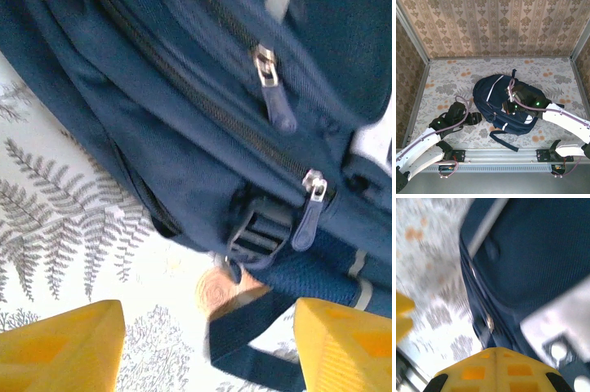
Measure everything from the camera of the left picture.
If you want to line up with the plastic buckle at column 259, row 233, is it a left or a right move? right
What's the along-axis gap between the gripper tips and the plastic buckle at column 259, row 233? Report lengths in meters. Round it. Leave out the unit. 0.08
